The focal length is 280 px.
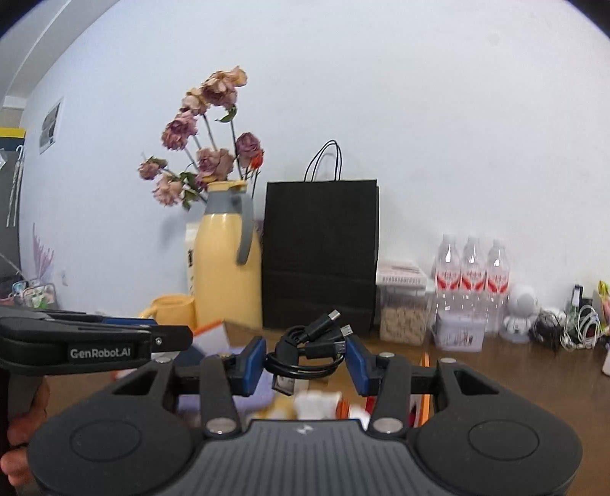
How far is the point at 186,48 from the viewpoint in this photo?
0.728 m

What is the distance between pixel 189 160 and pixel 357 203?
1.889 feet

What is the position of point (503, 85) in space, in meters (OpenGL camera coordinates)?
(0.512, 0.496, -0.475)

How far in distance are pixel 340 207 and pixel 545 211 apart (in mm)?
534

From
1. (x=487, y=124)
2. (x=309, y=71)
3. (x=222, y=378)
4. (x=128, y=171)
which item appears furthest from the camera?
(x=128, y=171)

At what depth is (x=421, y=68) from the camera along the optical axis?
0.542 meters

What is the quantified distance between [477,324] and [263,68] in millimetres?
870

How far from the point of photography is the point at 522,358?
435 mm

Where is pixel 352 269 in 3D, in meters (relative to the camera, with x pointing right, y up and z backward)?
(0.093, 0.011, -0.575)

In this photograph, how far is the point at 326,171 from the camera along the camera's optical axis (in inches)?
26.42

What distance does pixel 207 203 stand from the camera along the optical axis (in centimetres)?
52.3

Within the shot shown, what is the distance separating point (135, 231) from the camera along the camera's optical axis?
912 millimetres

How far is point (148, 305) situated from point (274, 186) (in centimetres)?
68.6

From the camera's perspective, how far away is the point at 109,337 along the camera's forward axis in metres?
0.101

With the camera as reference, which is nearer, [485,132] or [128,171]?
[485,132]

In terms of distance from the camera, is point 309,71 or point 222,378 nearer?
point 222,378

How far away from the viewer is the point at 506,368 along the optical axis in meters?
0.411

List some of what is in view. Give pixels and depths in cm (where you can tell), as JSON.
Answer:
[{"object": "coiled black USB cable", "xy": [305, 353]}, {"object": "box", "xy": [214, 326], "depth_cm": 44.0}]
